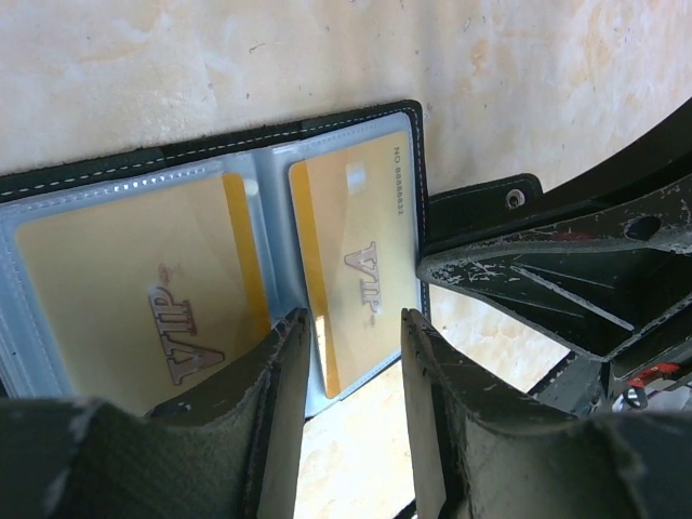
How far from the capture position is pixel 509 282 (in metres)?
0.18

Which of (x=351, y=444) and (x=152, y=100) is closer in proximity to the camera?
(x=152, y=100)

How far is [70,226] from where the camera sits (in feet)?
0.35

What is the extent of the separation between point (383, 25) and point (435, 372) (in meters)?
0.12

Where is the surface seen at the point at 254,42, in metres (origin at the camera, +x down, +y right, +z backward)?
(-0.061, -0.026, -0.132)

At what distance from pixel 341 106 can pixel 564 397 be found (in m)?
0.30

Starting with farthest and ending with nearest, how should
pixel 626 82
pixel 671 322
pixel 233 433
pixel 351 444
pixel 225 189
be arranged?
1. pixel 626 82
2. pixel 351 444
3. pixel 671 322
4. pixel 225 189
5. pixel 233 433

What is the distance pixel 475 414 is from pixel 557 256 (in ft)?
0.35

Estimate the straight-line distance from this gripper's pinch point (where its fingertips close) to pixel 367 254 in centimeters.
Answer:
2.9

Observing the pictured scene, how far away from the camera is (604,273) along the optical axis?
0.16m

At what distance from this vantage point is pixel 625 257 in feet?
0.50

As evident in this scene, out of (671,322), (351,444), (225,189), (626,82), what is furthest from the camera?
(626,82)

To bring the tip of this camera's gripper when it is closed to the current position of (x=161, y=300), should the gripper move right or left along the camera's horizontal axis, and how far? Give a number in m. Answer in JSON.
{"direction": "left", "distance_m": 0.051}

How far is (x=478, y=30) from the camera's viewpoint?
0.20 metres

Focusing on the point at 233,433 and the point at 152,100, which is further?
the point at 152,100

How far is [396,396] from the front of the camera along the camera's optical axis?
0.21 metres

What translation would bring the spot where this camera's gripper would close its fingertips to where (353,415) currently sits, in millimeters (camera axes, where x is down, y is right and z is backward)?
(45, 0, -42)

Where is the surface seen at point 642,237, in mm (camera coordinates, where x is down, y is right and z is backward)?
(-7, 88, -135)

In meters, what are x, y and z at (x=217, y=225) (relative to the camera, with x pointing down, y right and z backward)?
(-0.009, -0.035, -0.129)

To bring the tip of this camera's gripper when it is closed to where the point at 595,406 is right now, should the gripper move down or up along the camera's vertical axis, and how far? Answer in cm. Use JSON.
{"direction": "down", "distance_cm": 10.6}

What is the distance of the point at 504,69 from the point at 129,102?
0.565ft

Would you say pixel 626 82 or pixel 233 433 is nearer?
pixel 233 433

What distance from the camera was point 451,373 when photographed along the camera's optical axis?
0.311 feet

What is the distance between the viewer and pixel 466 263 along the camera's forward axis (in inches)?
6.82

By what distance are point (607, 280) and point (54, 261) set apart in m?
0.17

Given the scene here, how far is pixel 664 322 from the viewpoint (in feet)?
0.50
